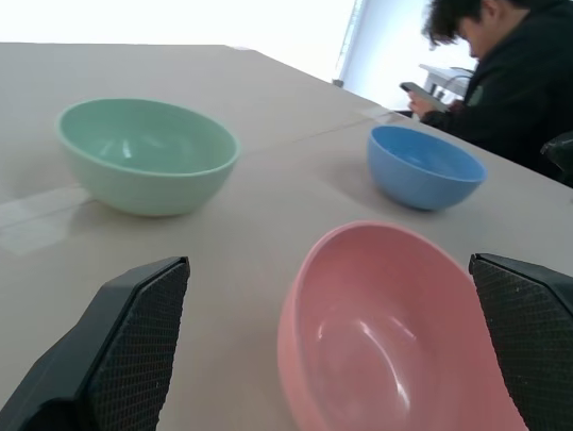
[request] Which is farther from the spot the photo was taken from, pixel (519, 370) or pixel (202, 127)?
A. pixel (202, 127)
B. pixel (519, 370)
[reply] A
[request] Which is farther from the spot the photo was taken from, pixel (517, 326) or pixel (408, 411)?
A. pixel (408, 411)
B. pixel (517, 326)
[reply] A
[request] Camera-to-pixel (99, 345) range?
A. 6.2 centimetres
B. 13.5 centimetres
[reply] A
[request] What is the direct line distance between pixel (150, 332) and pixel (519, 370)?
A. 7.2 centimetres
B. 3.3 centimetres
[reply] A
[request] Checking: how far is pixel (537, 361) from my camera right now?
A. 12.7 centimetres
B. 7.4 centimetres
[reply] B
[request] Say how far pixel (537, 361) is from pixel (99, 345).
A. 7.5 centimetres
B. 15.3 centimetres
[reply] A
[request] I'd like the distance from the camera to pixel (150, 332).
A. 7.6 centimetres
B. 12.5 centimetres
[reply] A
